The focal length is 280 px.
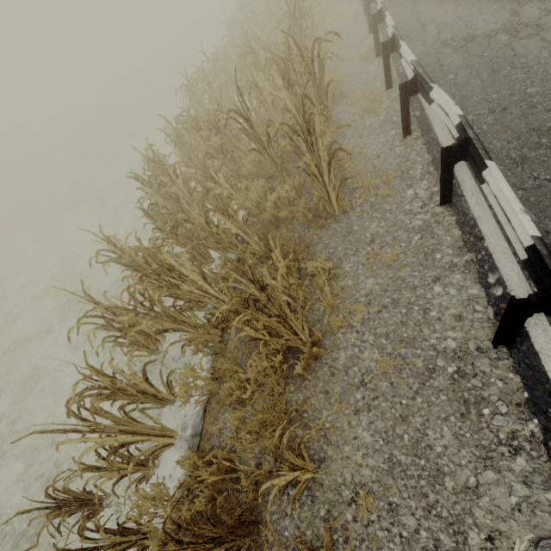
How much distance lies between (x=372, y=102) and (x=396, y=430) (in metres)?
6.46

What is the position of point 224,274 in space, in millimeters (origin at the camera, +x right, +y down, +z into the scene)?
(-866, -22, 4660)

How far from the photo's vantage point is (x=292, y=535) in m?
2.50

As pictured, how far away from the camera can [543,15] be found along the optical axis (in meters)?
4.91

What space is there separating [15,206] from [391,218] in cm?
2587

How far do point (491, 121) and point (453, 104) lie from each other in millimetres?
1172

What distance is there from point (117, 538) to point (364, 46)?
1168 cm

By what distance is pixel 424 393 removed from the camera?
2689 mm

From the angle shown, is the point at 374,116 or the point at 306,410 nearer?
the point at 306,410

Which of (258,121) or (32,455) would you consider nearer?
(258,121)

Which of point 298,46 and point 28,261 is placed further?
point 28,261

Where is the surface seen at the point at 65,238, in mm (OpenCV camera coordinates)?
(-8655, -1505, 11328)

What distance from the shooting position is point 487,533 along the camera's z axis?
2041 millimetres

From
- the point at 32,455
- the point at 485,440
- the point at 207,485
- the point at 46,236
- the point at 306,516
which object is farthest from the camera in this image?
the point at 46,236

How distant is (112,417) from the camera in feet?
11.1

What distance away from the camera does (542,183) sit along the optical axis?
320 centimetres

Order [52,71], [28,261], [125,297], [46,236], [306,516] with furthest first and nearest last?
1. [52,71]
2. [46,236]
3. [28,261]
4. [125,297]
5. [306,516]

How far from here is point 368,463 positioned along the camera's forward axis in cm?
256

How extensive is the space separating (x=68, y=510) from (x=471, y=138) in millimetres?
6381

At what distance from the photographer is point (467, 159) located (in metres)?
3.21

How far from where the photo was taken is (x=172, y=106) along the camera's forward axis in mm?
16297
